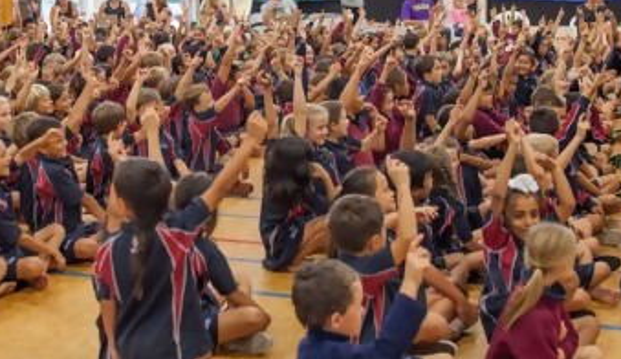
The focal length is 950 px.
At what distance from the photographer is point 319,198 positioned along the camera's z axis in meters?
5.20

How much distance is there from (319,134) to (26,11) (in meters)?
12.0

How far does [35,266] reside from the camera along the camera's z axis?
5.02 m

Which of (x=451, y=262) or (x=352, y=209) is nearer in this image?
(x=352, y=209)

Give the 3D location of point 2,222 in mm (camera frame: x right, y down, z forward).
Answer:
(-1626, 229, 4938)

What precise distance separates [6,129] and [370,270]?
10.3ft

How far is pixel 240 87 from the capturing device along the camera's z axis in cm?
698

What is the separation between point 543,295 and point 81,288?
2.73 m

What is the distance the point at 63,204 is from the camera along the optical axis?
550 cm

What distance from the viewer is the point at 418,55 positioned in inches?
328

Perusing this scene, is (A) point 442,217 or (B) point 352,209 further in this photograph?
(A) point 442,217

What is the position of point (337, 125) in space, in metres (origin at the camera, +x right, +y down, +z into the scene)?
(0.16, -0.33, 5.72)

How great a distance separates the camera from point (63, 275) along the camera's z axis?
539 cm

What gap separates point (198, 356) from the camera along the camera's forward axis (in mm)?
3202

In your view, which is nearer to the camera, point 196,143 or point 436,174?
point 436,174

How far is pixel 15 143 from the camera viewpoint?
5.26 meters

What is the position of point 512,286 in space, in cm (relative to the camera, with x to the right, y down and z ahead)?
(81, 43, 391)

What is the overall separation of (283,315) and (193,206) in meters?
1.65

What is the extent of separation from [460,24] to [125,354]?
403 inches

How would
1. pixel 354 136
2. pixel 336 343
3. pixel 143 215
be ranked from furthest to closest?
1. pixel 354 136
2. pixel 143 215
3. pixel 336 343

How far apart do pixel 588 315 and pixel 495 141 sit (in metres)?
1.93

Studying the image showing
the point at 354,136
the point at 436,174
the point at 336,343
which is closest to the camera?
the point at 336,343

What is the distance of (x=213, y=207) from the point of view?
3325 mm
